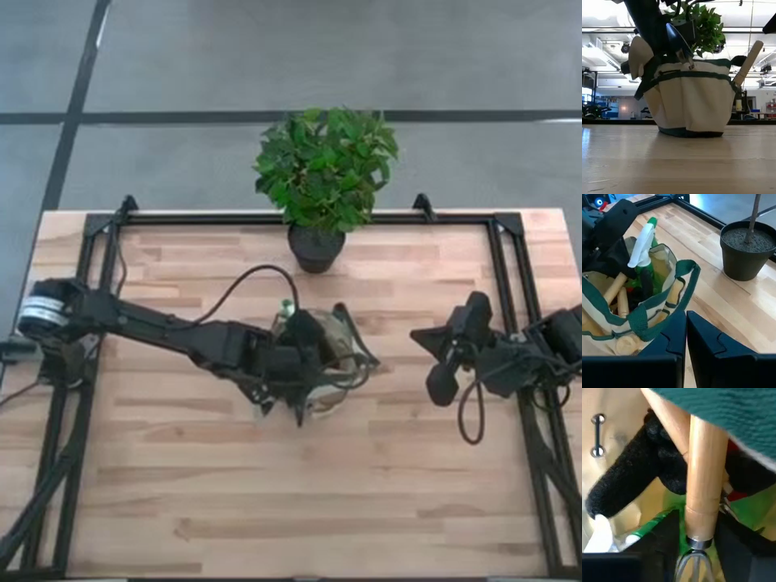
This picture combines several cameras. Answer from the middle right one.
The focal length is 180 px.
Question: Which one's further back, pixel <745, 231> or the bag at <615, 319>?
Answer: Pixel <745, 231>

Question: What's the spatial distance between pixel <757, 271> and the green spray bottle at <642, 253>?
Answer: 0.261 m

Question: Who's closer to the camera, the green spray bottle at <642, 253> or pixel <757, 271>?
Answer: The green spray bottle at <642, 253>

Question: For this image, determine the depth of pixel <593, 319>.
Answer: 0.238 m

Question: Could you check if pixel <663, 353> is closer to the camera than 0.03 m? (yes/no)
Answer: No

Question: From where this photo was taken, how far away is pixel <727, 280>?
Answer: 0.425 m

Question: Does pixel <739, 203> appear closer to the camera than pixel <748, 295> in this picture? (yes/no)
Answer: No

